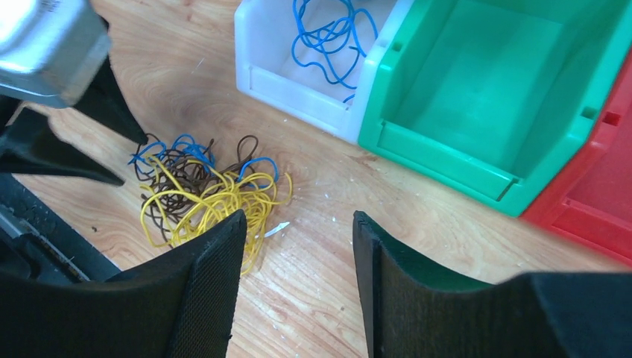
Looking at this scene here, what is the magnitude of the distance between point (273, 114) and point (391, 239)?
221 mm

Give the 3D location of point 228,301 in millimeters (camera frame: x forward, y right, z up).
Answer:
(116, -31, -45)

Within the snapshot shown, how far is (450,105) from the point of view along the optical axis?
264mm

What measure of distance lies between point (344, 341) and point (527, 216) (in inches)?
6.18

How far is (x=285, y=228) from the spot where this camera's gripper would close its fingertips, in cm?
13.0

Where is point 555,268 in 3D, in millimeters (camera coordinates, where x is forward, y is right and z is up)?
(224, 172, -64)

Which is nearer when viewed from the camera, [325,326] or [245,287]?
[325,326]

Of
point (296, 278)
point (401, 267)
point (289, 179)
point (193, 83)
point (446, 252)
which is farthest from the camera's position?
point (193, 83)

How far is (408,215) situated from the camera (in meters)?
0.255

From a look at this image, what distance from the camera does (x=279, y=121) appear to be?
0.986ft

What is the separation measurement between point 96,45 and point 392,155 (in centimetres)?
18.5

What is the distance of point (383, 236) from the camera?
110 mm

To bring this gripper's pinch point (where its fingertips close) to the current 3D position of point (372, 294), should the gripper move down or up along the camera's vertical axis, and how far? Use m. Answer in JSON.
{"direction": "down", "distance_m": 0.018}

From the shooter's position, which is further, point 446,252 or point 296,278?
point 296,278

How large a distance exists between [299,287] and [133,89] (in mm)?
280

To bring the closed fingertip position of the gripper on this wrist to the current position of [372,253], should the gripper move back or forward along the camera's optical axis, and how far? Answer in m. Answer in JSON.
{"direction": "back", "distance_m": 0.048}

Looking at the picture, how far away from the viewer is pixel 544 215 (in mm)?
198

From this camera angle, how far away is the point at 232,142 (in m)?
0.308

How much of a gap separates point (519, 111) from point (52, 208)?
460 mm

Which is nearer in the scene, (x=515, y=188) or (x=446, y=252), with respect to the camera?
(x=515, y=188)

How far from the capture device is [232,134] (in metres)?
0.310

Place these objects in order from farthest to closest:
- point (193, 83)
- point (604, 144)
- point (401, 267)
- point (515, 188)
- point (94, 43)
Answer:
1. point (193, 83)
2. point (515, 188)
3. point (604, 144)
4. point (94, 43)
5. point (401, 267)

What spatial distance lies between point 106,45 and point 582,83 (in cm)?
25.1

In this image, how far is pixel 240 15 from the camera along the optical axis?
240mm

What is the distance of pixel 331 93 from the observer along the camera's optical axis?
29.0 centimetres

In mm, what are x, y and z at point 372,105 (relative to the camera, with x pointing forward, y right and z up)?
(221, 41, 49)

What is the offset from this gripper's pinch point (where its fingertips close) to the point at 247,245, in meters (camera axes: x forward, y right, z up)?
(0.114, -0.048, -0.036)
